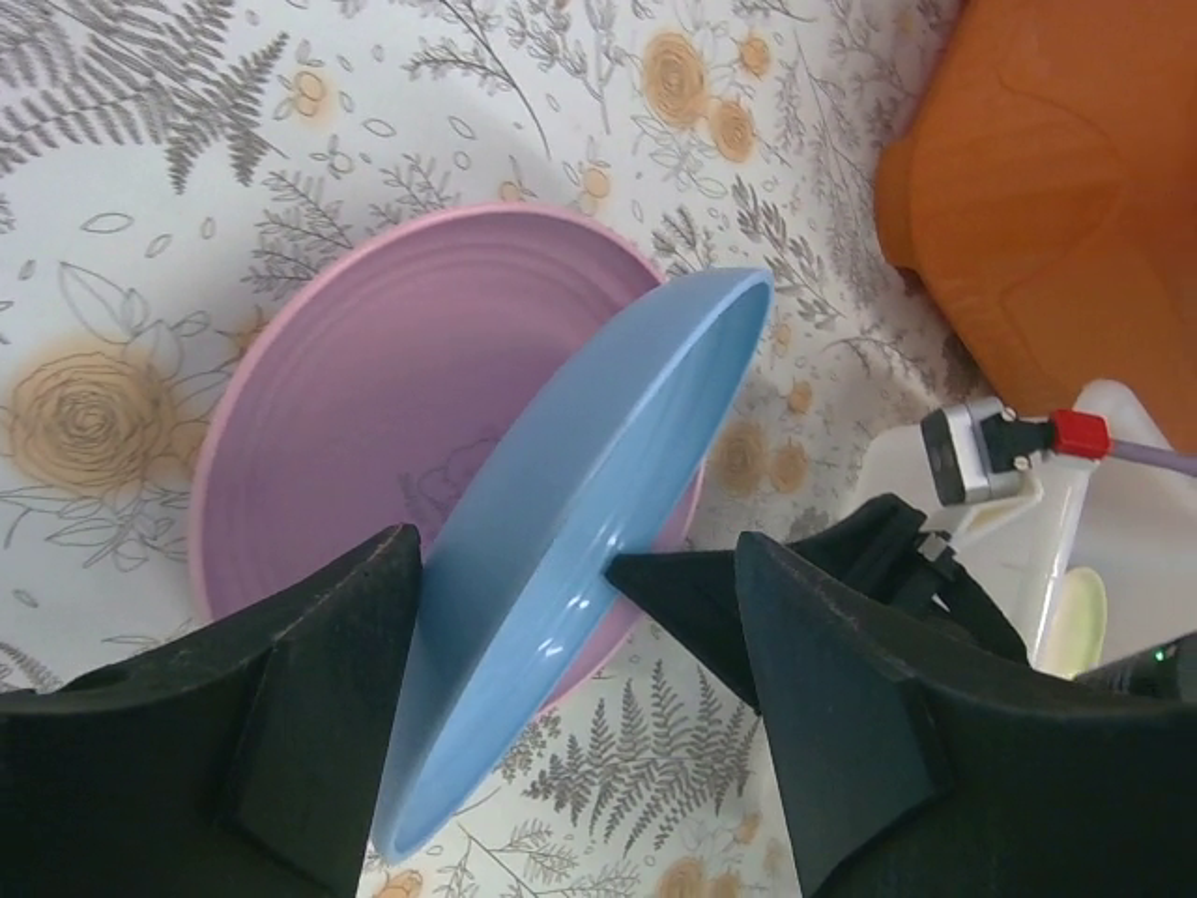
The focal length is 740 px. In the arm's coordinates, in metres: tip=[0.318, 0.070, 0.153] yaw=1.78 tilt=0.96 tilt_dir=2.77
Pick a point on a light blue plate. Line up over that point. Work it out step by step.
Light blue plate: at (571, 477)
Going straight down, the gripper lands at: (352, 473)
Gap right in the picture: about -0.010 m (measured in the arm's xy plane; from this camera angle, the point appears right of the landing spot)
Gap up in the picture: about 0.016 m
Picture right, in the arm's axes = (cos(yaw), sin(yaw)) = (cos(1.78), sin(1.78)) = (-0.208, 0.978)
Picture up, in the arm's axes = (-sin(yaw), cos(yaw)) = (-0.978, -0.208)
Move = gap right * picture right + gap up * picture up = -0.010 * (-0.208, 0.978) + 0.016 * (-0.978, -0.208) = (-0.014, -0.013) m
Target = tip + move = (0.318, 0.070) + (-0.014, -0.013) = (0.304, 0.057) m
Length of the move = sqrt((-0.014)^2 + (-0.013)^2) = 0.019 m
Lined up already (within 0.02 m)? 0.019 < 0.02, so yes
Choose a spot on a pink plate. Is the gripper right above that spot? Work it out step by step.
Pink plate: at (376, 393)
Going straight down, the gripper lands at: (352, 473)
Gap right in the picture: about 0.008 m
Gap up in the picture: about 0.027 m
Picture right, in the arm's axes = (cos(yaw), sin(yaw)) = (cos(1.78), sin(1.78)) = (-0.208, 0.978)
Picture up, in the arm's axes = (-sin(yaw), cos(yaw)) = (-0.978, -0.208)
Move = gap right * picture right + gap up * picture up = 0.008 * (-0.208, 0.978) + 0.027 * (-0.978, -0.208) = (-0.028, 0.002) m
Target = tip + move = (0.318, 0.070) + (-0.028, 0.002) = (0.290, 0.072) m
Length of the move = sqrt((-0.028)^2 + 0.002^2) = 0.028 m
Lined up (within 0.02 m)? 0.028 >= 0.02, so no
